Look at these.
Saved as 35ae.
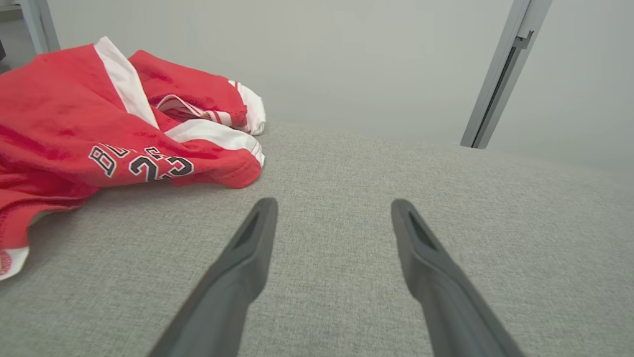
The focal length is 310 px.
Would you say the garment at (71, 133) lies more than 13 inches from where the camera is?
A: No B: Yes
A

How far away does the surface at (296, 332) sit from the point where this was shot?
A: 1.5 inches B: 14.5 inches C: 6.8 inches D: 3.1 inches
C

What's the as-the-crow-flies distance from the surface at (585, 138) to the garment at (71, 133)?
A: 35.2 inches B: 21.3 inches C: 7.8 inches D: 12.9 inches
A

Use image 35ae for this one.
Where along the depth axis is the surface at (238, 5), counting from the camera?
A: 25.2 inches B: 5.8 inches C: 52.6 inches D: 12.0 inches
A

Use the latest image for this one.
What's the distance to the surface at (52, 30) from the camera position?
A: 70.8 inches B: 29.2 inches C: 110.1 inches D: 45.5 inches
B

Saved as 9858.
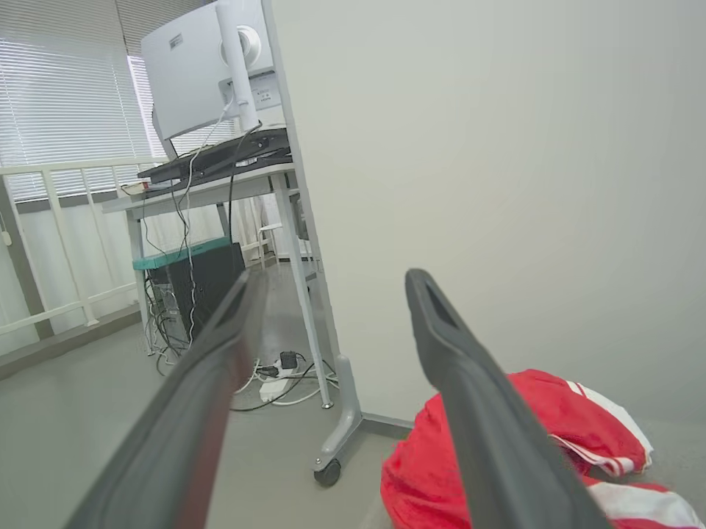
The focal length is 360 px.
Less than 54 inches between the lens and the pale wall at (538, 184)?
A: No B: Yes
B

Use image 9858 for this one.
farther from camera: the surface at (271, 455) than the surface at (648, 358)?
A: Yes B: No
A

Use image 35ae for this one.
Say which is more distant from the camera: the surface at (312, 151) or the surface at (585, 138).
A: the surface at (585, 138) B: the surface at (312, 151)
A

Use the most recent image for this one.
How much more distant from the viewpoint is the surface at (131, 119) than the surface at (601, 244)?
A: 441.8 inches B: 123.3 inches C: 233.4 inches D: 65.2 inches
D

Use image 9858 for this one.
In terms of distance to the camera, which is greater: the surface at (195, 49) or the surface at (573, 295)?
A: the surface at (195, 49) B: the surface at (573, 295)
A

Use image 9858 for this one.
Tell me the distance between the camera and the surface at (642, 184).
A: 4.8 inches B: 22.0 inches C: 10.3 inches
B

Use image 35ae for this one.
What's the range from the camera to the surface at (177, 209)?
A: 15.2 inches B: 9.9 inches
B

